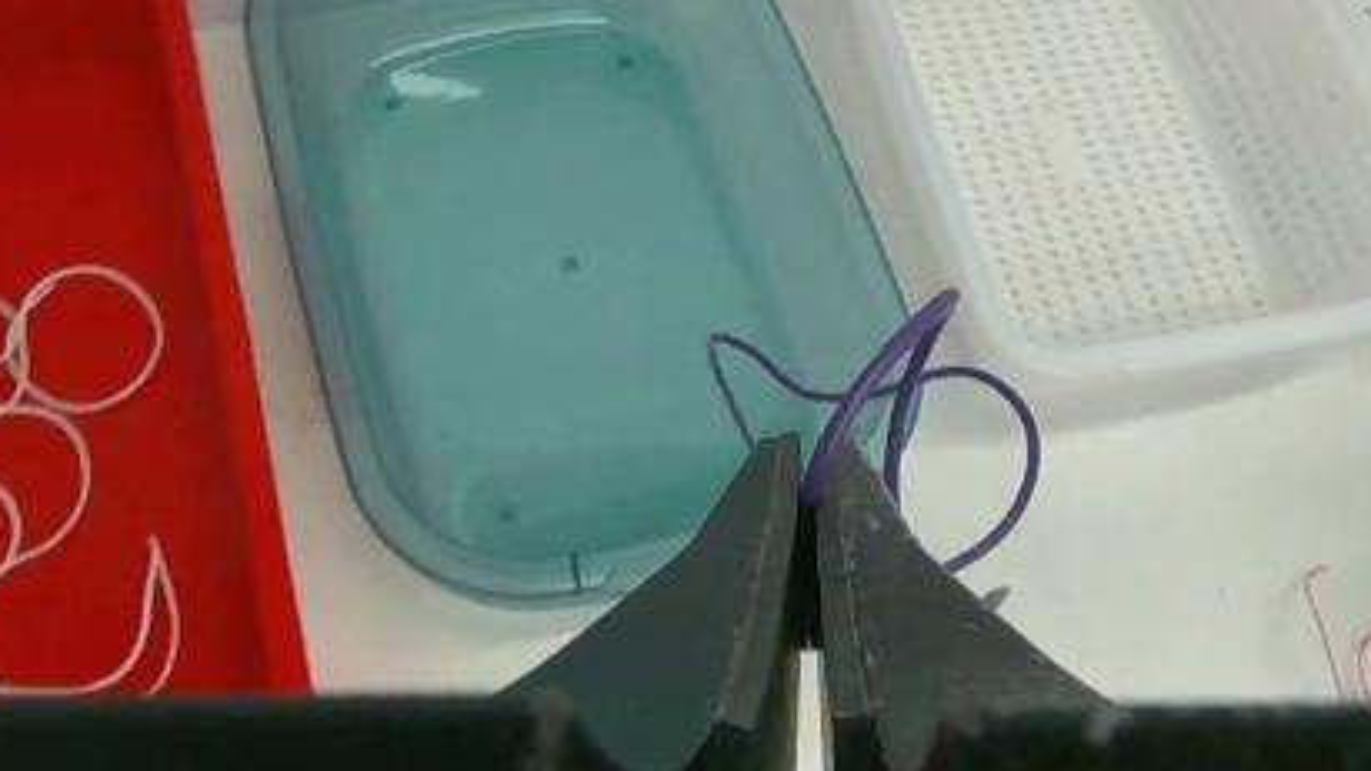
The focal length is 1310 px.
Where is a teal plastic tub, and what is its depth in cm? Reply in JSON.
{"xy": [558, 161], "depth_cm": 70.3}
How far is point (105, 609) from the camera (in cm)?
55.6
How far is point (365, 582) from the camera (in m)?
0.587
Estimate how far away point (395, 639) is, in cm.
57.9
